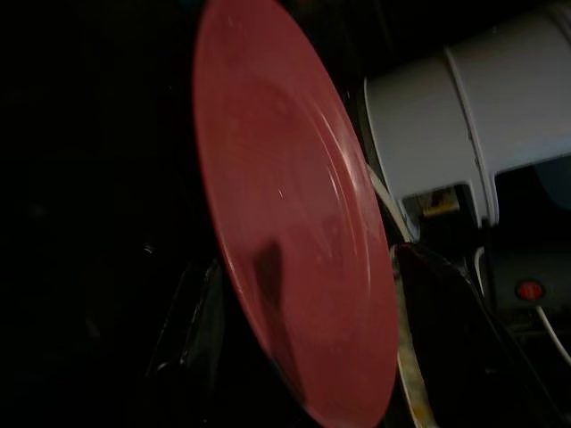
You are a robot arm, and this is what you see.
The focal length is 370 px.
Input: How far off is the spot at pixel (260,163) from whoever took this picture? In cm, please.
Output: Close to 16.2 centimetres.
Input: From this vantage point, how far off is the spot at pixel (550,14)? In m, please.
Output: Approximately 0.347 metres.
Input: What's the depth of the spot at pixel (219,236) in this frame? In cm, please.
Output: 8.8 centimetres from the camera.
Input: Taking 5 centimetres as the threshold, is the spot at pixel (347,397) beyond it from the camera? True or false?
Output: True.
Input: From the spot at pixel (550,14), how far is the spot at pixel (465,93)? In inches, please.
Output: About 4.0 inches.
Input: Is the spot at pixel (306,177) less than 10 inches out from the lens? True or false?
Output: True.
